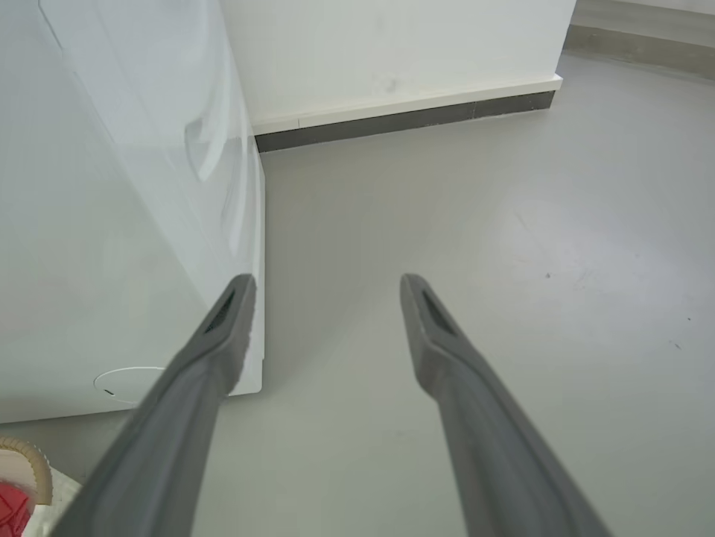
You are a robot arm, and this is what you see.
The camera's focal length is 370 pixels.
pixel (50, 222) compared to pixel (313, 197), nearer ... pixel (50, 222)
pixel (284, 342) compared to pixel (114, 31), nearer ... pixel (114, 31)
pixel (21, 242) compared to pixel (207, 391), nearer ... pixel (207, 391)
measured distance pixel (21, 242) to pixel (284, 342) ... 36 cm
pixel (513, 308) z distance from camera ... 55 cm
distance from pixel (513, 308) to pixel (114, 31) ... 55 cm
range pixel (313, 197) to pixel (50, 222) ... 57 cm
